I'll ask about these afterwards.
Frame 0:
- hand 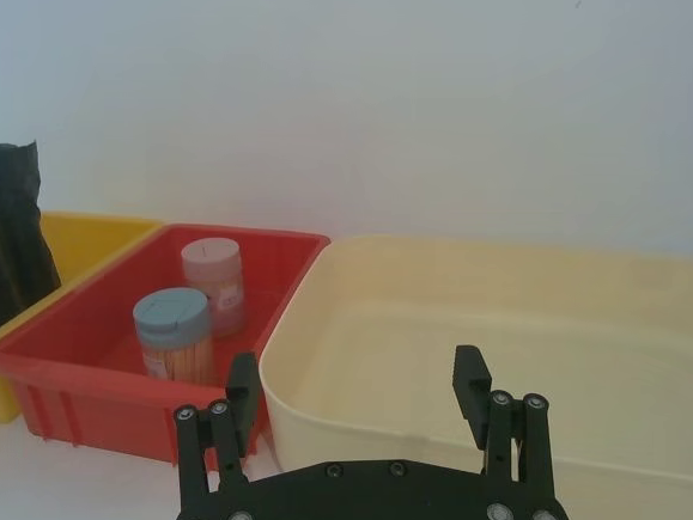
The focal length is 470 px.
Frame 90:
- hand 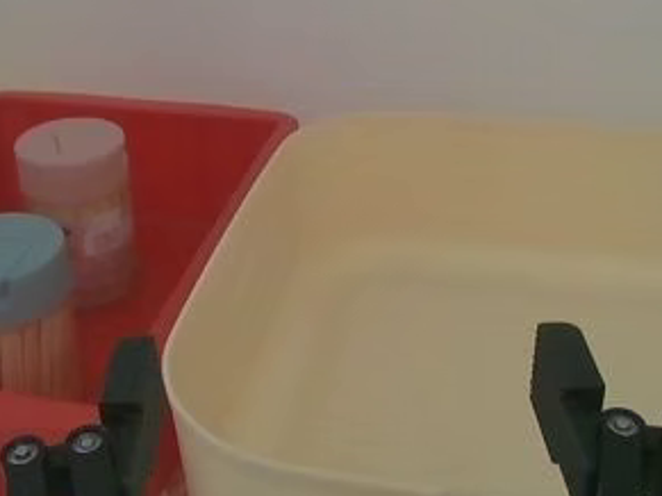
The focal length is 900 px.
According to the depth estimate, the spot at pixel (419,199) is 18 in from the camera.
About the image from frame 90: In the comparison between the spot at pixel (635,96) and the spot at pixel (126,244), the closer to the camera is the spot at pixel (126,244).
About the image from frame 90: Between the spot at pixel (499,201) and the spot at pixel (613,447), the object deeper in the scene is the spot at pixel (499,201).
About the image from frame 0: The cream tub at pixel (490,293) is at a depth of 18 in.
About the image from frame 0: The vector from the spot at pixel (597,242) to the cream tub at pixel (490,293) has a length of 5 in.
